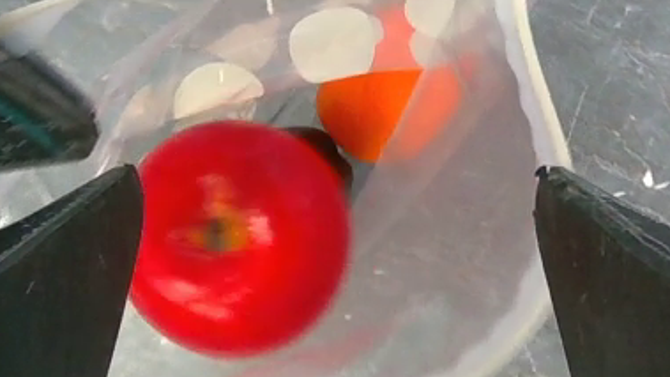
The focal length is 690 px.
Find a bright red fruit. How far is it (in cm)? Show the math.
Position in the image: (244, 241)
Opposite edges: (233, 357), (251, 122)
Apparent span = sqrt((251 - 233)**2 + (357 - 122)**2) = 236 px
True span ~ 7.2 cm
Depth = focal length * true span / apparent span = 690 * 7.2 / 236 = 21.1 cm
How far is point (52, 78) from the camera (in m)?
0.16
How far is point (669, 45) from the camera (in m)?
0.35
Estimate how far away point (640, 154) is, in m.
0.34
